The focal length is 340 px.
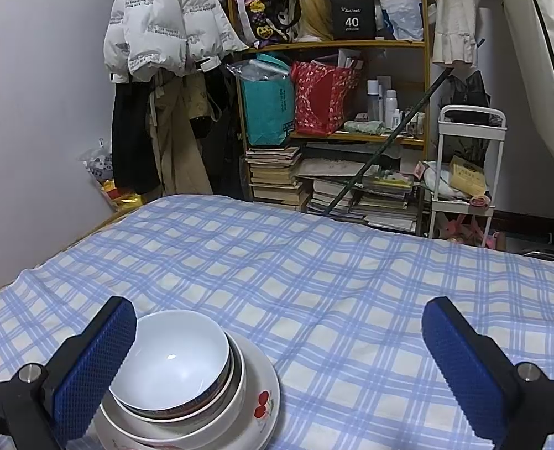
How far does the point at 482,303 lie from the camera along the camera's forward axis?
1.201 feet

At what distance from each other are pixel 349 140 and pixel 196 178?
59.5 cm

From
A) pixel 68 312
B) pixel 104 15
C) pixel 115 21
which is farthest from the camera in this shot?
pixel 104 15

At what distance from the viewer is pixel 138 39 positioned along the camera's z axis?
0.803 meters

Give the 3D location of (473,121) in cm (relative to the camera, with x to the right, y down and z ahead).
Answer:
(50.9, -26.0, 74.6)

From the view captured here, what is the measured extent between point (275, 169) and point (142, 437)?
108.1 centimetres

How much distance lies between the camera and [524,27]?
554 millimetres

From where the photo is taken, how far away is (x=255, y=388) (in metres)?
0.289

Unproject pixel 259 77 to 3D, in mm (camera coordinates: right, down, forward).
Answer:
(-60, -484, 1046)

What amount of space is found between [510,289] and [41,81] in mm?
1474

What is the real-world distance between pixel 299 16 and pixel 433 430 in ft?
3.790

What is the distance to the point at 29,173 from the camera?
1.025m

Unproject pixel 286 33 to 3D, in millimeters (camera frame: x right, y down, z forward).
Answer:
(33, -652, 1038)

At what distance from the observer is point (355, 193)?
1.200m

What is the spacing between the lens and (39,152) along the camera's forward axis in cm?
104.4

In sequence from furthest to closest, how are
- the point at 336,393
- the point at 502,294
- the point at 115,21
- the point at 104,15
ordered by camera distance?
the point at 104,15 → the point at 115,21 → the point at 502,294 → the point at 336,393

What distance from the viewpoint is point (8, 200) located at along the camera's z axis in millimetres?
970

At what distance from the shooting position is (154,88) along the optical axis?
1.091 m

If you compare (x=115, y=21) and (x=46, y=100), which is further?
(x=46, y=100)

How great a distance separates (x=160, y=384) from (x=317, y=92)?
1.001 m

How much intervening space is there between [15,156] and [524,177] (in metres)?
1.956

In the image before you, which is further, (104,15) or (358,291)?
(104,15)

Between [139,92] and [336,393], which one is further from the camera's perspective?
[139,92]
